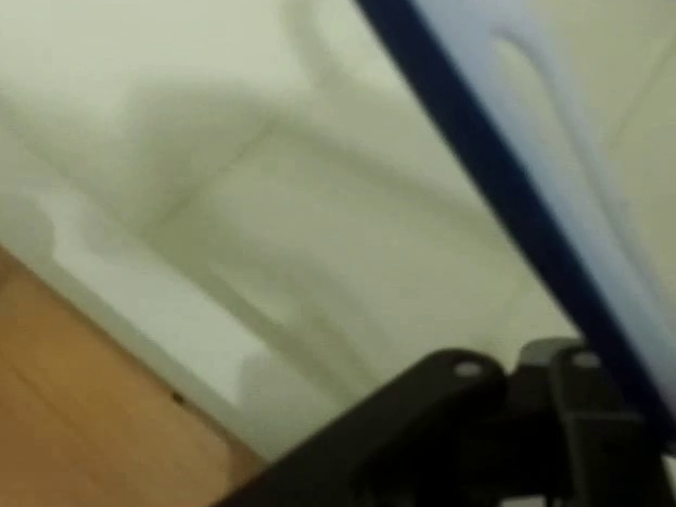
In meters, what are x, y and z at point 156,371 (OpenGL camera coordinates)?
(-0.037, -0.025, -0.174)

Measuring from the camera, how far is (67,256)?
181 mm

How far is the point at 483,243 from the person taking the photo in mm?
252

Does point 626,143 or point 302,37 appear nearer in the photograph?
point 302,37

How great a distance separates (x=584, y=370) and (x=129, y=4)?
186 millimetres

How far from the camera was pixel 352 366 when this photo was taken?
0.22m

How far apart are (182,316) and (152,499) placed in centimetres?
4.6

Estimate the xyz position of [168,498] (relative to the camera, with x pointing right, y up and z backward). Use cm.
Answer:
(-3.0, -4.4, -15.0)

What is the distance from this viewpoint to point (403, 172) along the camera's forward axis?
25.4 centimetres

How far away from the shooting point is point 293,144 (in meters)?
0.24

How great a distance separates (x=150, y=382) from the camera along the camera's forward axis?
15.8cm

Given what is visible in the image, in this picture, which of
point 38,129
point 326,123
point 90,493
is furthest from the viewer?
point 326,123

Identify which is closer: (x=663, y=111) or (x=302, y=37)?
(x=302, y=37)

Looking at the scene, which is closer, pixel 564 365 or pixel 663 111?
pixel 564 365

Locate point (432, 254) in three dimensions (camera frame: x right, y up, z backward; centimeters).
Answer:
(2.9, 0.0, -24.4)

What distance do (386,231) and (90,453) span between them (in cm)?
11.7

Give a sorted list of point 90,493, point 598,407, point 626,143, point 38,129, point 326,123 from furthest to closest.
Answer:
point 626,143, point 326,123, point 38,129, point 90,493, point 598,407

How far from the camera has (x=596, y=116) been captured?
29.8 centimetres

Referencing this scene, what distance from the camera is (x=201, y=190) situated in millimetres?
227

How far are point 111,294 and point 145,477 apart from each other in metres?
0.05

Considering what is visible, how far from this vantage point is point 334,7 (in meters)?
0.28

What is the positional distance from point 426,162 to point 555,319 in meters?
0.07

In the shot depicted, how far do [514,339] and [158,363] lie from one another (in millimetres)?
112
